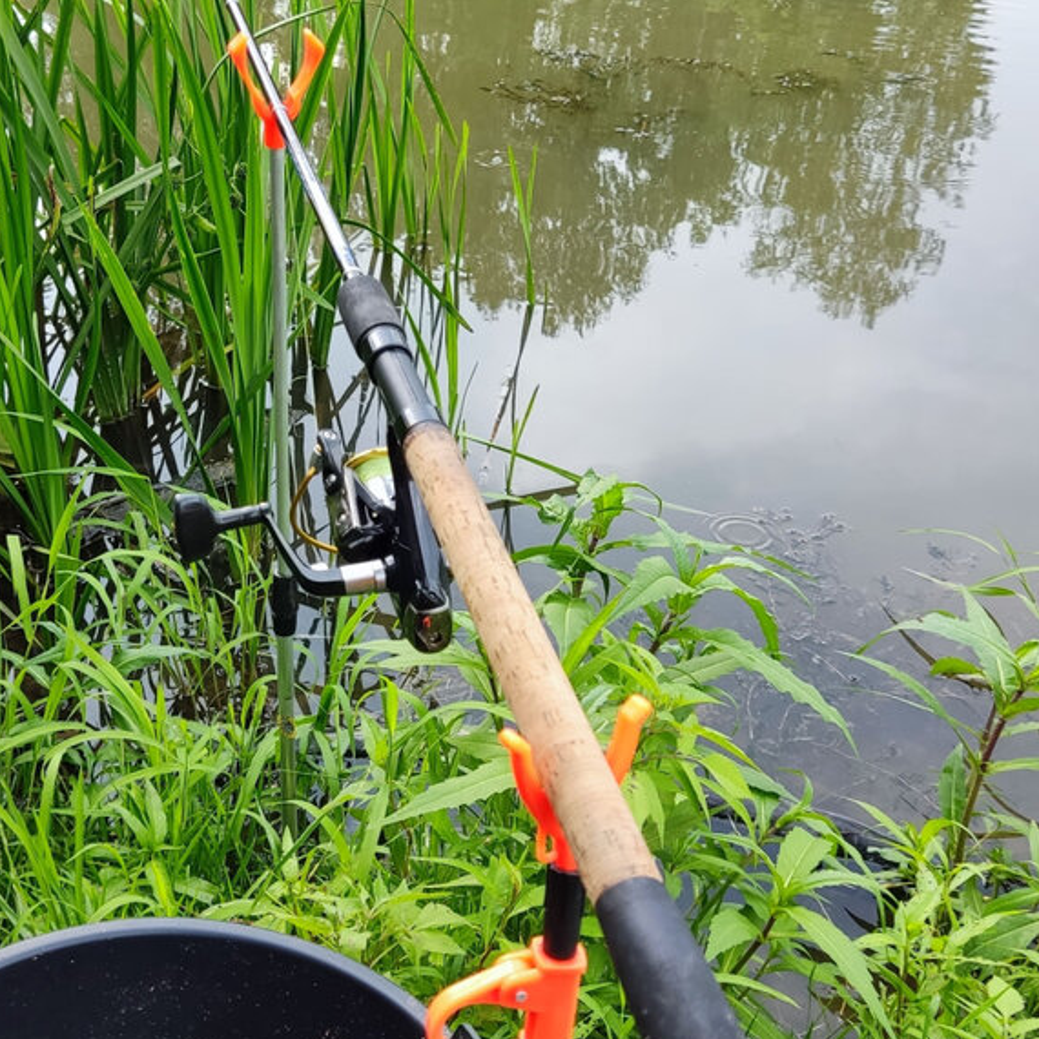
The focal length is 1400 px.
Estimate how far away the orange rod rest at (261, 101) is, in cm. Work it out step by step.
Endpoints: (307, 28), (270, 150)
Actual span ≈ 10.1 cm
Apparent span = √((307 − 270)² + (150 − 28)²) = 127 px
Depth = focal length × actual span / apparent span = 1400 × 10.1 / 127 = 111.3 cm
